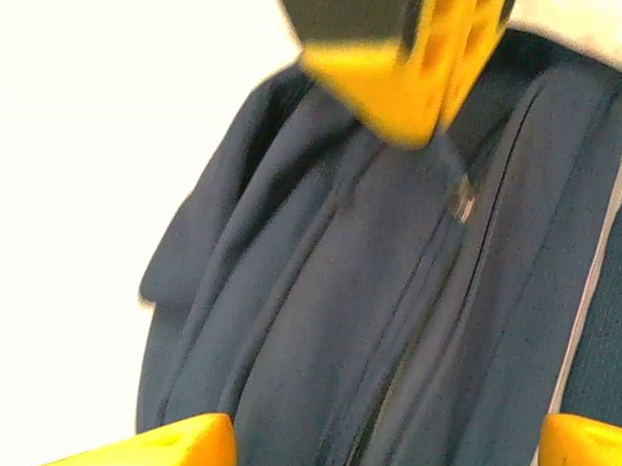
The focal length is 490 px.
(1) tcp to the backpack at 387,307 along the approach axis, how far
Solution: around 6.0 centimetres
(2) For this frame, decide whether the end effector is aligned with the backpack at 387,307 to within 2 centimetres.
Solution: yes
